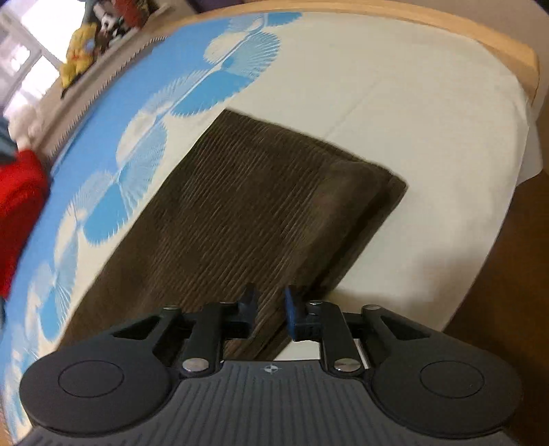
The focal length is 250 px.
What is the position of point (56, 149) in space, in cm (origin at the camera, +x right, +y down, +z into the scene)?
(-107.9, -40.4, 92.0)

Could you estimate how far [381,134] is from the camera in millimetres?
235

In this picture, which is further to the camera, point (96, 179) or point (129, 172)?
point (96, 179)

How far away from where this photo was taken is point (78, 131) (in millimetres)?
805

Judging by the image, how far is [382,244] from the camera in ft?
0.642

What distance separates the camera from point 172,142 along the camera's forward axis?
39.0cm

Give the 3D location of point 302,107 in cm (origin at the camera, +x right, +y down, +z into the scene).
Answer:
(3.9, -15.1, 29.5)

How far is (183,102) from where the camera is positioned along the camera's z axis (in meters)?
0.442

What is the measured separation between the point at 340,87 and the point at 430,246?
0.730ft

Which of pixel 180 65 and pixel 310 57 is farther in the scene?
pixel 180 65

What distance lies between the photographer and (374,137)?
236 mm

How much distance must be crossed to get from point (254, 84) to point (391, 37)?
0.775 ft

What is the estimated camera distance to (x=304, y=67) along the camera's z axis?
1.080 feet

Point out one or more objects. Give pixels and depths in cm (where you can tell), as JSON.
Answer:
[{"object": "red knitted garment", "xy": [20, 213]}, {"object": "wide bed", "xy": [394, 85], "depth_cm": 25.1}, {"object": "pants", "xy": [247, 209]}]

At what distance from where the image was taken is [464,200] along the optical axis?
6.97 inches

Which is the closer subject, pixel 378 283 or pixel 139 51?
pixel 378 283

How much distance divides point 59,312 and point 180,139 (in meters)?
0.437

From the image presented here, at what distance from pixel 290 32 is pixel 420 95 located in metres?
0.313
